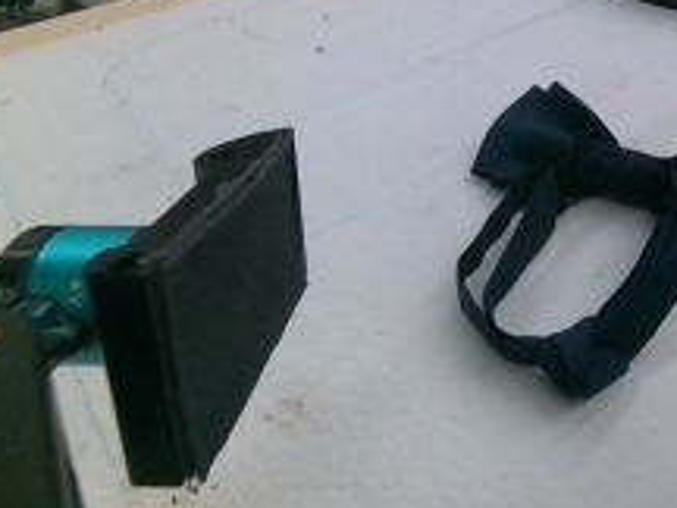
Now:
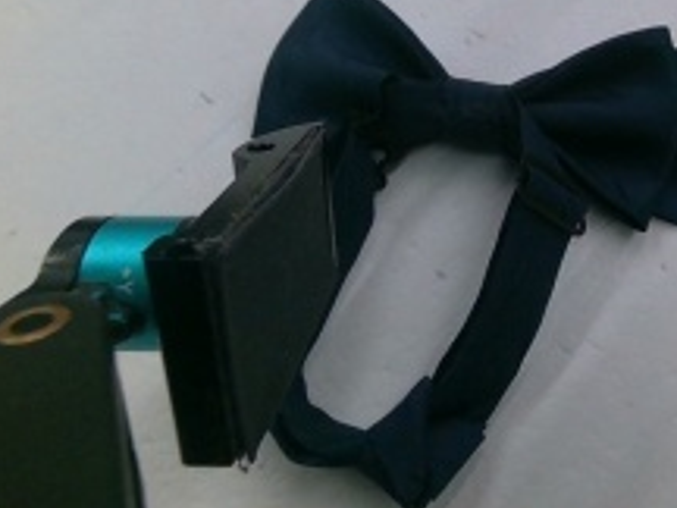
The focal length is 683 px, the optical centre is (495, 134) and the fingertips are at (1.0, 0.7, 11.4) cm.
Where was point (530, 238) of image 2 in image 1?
[673, 239]
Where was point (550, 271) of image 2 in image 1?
out of view
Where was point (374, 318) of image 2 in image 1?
[547, 292]
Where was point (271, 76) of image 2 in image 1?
[491, 135]
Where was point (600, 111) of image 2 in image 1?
out of view
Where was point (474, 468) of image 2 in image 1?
[617, 397]
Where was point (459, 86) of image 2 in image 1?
[627, 152]
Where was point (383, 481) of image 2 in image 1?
[557, 371]
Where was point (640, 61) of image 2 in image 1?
out of view
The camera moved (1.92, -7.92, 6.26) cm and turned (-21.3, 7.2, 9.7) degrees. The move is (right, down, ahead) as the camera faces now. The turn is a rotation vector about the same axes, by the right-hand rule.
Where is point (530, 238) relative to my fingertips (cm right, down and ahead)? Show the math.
Match in image 1: (673, 239)
Lens distortion: small
Without the rotation = (673, 239) rotated by (21.3, -7.2, -9.7) degrees = (579, -41)
Parallax in y = -41 - 238 = -279 px
Pixels from centre = -41 - 134 = -175 px
Depth = (focal length * move down - pixels from centre * move ahead) / parallax = (683 * (-7.92) - (-175) * 6.26) / (-279) = (-5409.36 - (-1095.5)) / (-279) = -4313.86 / (-279) = 15.5 cm
Right of the camera = (x - centre x) * depth / focal length = (530 - 495) * 15.5 / 683 = 0.8 cm
Down from the camera = (y - centre y) * depth / focal length = (238 - 134) * 15.5 / 683 = 2.4 cm
Offset = (right, down, depth) - fingertips = (0.8, 2.4, 15.5) - (1.0, 0.7, 11.4) = (-0.2, 1.7, 4.1) cm
Between the fingers? no
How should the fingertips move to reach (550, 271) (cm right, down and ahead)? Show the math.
Match in image 1: out of view, so can't triangulate
Estimated depth: about 15.6 cm
Right of the camera = (x - centre x) * depth / focal length = (550 - 495) * 15.6 / 683 = 1.3 cm
Down from the camera = (y - centre y) * depth / focal length = (271 - 134) * 15.6 / 683 = 3.1 cm
Offset = (right, down, depth) - fingertips = (1.3, 3.1, 15.6) - (1.0, 0.7, 11.4) = (0.3, 2.4, 4.2) cm
Between the fingers? no
